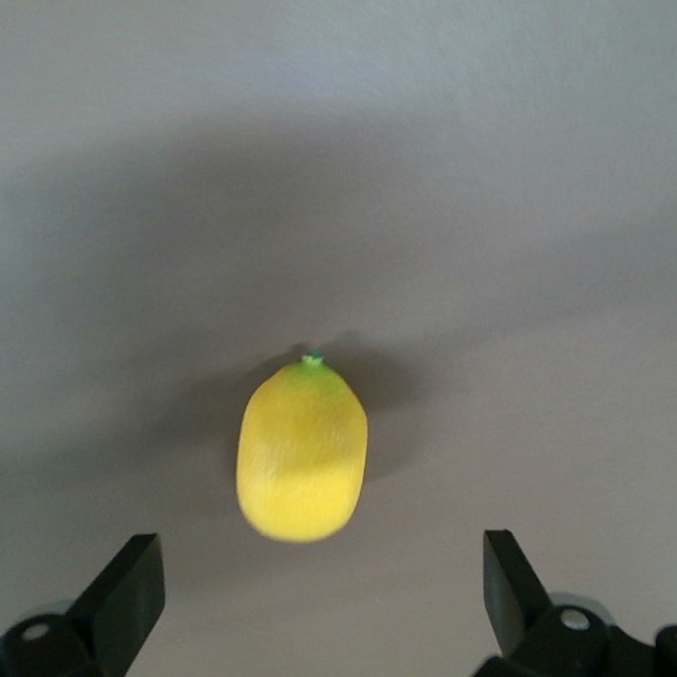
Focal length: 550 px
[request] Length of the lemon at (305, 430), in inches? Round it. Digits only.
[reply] 3
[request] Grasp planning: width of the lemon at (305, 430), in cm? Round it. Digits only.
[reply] 6
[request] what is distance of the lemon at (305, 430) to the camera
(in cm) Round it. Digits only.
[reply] 24
